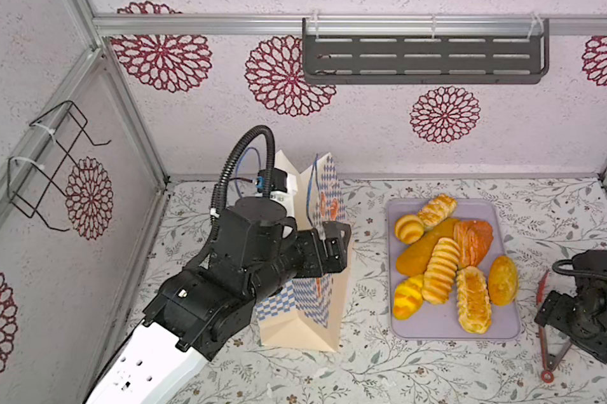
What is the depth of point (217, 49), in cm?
100.7
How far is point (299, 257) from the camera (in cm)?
60.2
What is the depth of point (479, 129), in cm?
118.7
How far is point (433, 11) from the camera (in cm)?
94.5
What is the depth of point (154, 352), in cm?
44.3
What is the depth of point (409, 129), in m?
1.18
